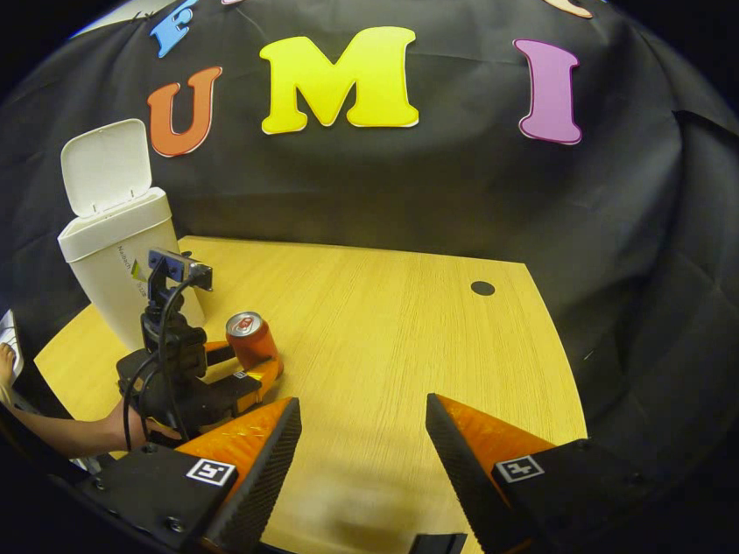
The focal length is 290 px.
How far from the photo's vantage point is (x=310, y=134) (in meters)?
0.54

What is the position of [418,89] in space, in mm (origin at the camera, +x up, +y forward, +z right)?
(428, 437, 102)

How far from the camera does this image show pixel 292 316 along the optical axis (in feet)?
1.65

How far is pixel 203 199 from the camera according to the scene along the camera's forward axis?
692 millimetres

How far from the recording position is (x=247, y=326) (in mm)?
320

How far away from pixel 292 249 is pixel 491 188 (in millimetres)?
535

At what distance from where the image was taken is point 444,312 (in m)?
0.51

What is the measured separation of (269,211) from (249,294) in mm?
272

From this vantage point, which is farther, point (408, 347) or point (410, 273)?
point (410, 273)

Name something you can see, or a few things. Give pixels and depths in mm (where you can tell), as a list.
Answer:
- white garbage bin (122,258)
- table (397,340): 452 mm

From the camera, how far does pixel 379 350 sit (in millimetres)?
433

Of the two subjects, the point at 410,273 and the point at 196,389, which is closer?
the point at 196,389

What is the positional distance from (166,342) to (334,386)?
24.4 cm

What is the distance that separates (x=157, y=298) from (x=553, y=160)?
2.362 ft

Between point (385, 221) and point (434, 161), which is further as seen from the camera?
point (385, 221)

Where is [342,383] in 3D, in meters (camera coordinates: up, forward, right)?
(-0.174, 0.373, -0.038)

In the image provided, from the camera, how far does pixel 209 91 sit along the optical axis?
480mm

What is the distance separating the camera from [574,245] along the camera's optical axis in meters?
0.56
